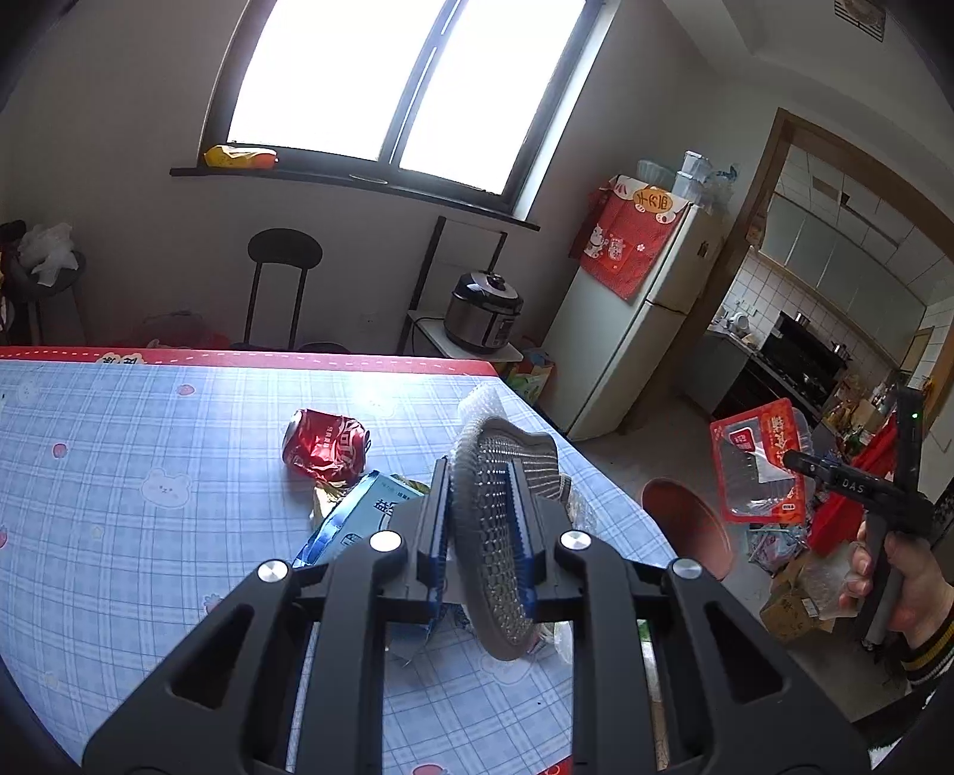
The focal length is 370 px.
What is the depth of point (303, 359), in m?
0.555
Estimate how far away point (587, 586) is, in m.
0.065
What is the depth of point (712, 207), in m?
1.375
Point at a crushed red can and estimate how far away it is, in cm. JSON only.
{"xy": [326, 448], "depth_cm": 40.0}
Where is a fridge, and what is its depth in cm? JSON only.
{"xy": [604, 343], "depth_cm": 170.0}
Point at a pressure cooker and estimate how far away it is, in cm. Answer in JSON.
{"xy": [485, 307], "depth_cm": 132.1}
